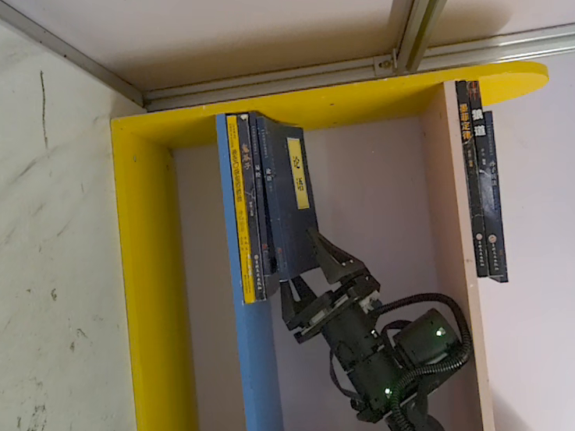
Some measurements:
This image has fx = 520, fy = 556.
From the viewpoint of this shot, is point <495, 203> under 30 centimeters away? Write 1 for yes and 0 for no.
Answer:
0
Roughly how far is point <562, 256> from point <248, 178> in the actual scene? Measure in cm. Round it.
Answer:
47
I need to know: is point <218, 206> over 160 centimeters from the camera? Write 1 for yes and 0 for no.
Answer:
0
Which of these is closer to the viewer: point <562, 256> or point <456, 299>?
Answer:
point <456, 299>
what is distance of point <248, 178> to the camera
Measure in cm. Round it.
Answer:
62
